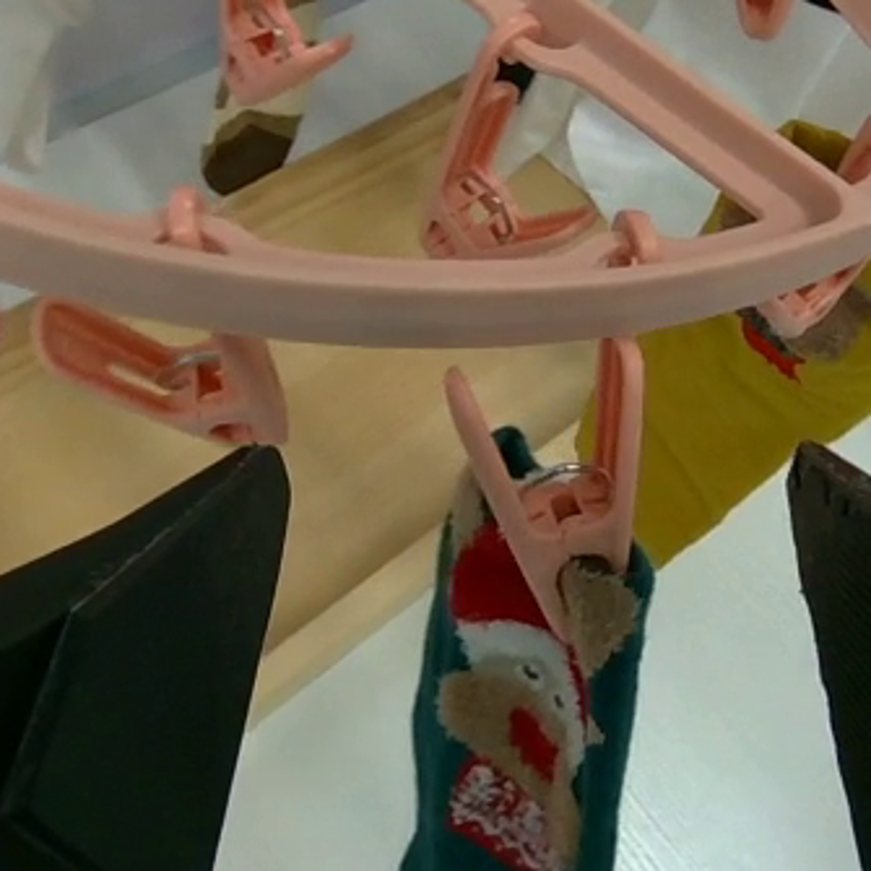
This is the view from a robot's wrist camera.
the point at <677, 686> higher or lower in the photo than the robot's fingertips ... Lower.
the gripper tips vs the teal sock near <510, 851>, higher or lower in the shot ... Higher.
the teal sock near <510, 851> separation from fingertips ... 0.10 m.
